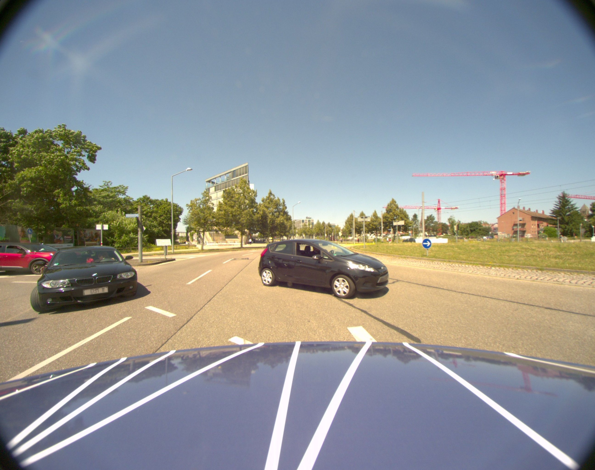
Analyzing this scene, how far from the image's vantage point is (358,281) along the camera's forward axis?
514 cm

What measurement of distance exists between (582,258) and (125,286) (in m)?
18.3

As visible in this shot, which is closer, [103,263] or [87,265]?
[103,263]

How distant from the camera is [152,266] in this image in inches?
515

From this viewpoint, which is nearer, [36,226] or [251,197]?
[36,226]

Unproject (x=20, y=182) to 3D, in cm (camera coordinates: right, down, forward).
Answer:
(-2881, -568, 2162)

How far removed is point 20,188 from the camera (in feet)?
72.8

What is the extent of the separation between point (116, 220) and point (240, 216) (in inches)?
772

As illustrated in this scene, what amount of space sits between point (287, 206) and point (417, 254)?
1429 inches

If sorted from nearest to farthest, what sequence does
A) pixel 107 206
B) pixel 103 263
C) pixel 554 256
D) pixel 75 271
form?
pixel 75 271 < pixel 103 263 < pixel 554 256 < pixel 107 206

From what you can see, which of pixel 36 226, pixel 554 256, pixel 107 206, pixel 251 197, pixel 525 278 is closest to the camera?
pixel 525 278

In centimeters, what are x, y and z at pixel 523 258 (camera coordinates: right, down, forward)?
(1123, 105, 1043)

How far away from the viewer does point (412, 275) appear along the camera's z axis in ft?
26.7

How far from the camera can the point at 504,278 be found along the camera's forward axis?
7.11 metres

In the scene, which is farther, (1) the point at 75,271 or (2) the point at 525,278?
(2) the point at 525,278

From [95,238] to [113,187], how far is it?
27.1 m

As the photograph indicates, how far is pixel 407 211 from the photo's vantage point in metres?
69.1

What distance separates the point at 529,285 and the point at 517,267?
8.03 feet

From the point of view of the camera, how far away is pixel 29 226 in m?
22.5

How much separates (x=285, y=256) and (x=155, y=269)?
8.79 m

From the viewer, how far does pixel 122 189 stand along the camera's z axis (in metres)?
51.9

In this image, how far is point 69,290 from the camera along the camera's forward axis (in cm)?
454

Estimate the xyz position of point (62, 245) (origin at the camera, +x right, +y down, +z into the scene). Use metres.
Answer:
(-30.10, 1.10, 26.67)
